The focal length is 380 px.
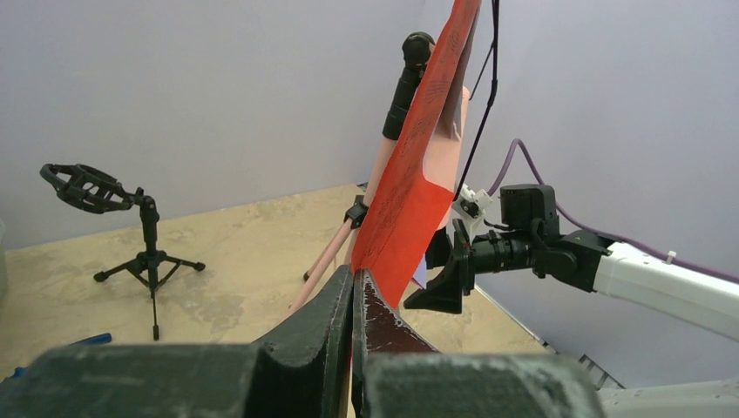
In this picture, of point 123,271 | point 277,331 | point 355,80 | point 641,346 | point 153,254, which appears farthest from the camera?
point 355,80

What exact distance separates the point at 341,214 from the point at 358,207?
510 mm

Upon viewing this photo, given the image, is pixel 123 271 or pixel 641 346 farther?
pixel 641 346

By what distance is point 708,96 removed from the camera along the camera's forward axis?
22.65 inches

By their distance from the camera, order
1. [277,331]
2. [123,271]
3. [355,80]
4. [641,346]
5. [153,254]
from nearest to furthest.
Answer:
[277,331]
[153,254]
[123,271]
[641,346]
[355,80]

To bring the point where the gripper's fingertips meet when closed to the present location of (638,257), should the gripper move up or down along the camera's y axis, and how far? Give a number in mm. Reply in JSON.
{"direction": "down", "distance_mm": 30}

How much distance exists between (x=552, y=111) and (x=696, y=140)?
238 mm

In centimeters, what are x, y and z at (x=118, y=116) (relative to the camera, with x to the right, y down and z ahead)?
(-43.7, -16.1, 63.6)

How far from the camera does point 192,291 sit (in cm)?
66.8

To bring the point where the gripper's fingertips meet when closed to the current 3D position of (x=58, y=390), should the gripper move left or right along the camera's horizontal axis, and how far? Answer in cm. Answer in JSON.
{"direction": "left", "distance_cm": 1.9}

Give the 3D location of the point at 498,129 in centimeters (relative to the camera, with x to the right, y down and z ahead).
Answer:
(28.0, -18.3, 84.3)

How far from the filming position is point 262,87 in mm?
781

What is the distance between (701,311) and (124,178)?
88.4 cm

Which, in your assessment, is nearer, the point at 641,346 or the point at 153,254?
the point at 153,254

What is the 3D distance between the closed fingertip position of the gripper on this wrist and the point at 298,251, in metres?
0.703

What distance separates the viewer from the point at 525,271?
33.96 inches

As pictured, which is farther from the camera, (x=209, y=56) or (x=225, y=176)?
(x=225, y=176)

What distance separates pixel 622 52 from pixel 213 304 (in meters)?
0.839

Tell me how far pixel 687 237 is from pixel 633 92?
263mm

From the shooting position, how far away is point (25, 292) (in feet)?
1.903

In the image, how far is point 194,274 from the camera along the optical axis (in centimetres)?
70.1

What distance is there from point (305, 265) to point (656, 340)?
0.695 m

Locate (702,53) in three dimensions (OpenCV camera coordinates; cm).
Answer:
(50.3, -24.1, 57.0)

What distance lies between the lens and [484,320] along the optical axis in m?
0.817

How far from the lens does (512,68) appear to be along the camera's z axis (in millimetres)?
793

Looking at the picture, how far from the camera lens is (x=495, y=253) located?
50.4 cm

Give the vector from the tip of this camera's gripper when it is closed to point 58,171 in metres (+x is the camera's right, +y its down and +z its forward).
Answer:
(-0.377, -0.072, 0.304)
